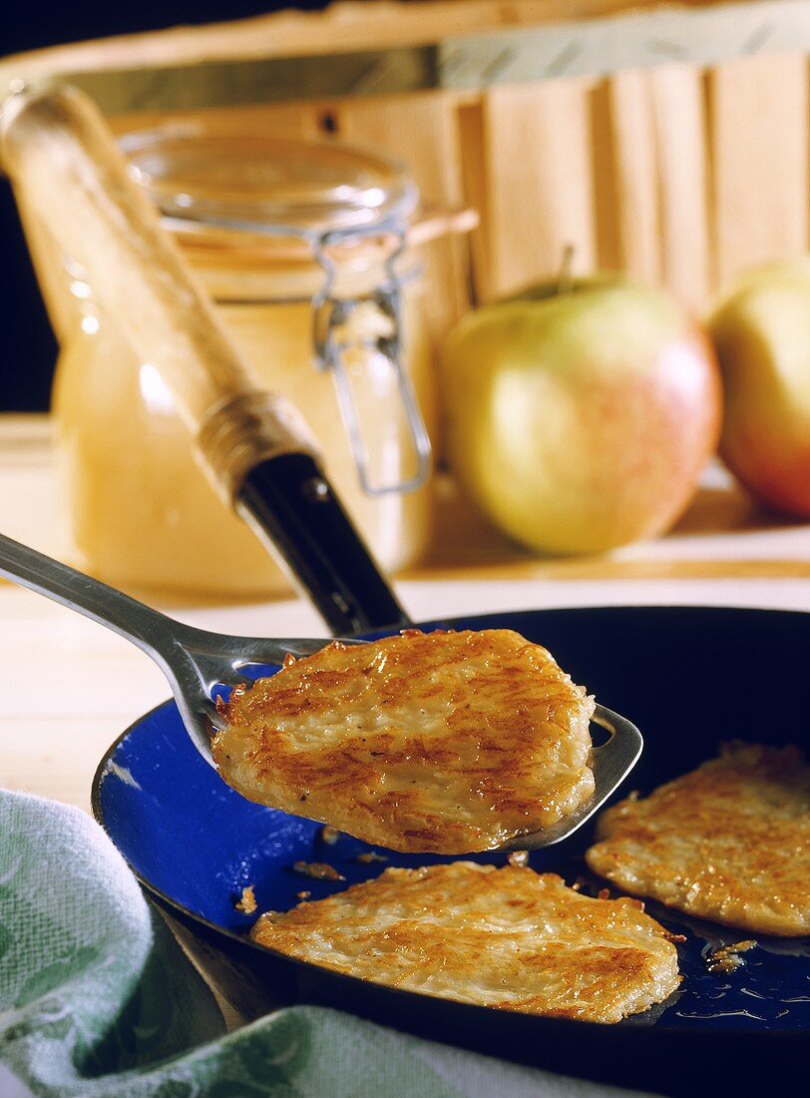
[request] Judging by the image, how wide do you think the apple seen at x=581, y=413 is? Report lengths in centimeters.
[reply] Around 7.9 centimeters.
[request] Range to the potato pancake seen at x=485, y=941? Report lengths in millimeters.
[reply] Around 446 millimeters.
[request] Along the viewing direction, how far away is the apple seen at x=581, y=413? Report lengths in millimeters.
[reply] Around 642 millimeters.
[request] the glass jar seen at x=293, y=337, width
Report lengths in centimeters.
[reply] Around 11.1 centimeters.
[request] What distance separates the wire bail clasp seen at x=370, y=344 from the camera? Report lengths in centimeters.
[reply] Around 63.2 centimeters.
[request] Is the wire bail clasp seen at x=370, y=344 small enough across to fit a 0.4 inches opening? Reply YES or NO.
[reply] NO.
